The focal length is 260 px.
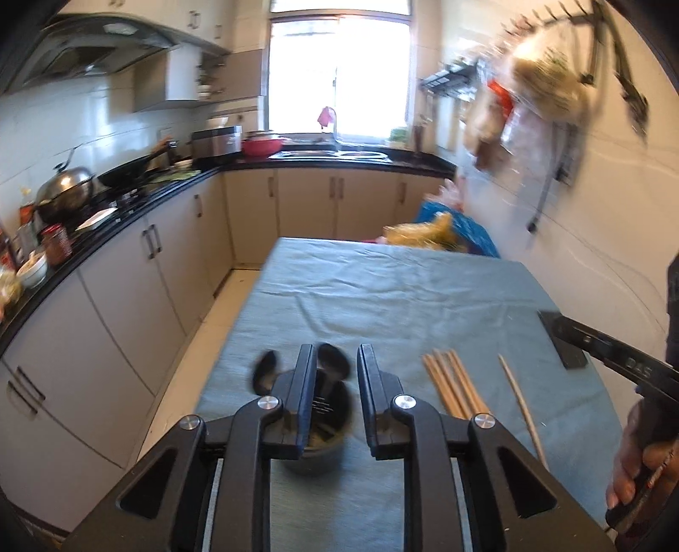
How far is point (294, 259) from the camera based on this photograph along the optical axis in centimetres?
57.5

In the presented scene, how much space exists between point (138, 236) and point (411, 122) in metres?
1.902

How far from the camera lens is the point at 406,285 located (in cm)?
51.6

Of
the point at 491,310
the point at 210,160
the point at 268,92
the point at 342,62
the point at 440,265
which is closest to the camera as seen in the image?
the point at 491,310

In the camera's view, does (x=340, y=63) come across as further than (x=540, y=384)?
Yes

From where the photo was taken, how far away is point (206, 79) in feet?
4.469

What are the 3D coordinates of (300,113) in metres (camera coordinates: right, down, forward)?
(-0.297, -1.376, 1.764)

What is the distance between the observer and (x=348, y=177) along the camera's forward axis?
56.33 inches

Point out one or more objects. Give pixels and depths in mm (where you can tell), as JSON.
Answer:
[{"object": "chopsticks", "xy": [454, 387], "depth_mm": 318}, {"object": "cloth-covered worktop", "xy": [382, 289], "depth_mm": 503}, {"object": "window", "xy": [340, 72]}]

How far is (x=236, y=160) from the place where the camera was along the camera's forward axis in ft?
4.799

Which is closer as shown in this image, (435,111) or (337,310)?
(337,310)

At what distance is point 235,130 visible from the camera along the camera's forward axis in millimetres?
1312

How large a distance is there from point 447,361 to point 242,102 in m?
2.176

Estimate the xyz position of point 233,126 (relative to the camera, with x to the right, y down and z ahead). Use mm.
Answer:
(-635, -963, 1291)

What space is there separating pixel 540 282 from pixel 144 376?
1524mm

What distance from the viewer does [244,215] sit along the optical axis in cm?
159.6

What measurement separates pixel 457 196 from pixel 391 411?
1.382m

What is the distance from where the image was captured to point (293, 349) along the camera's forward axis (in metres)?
0.369
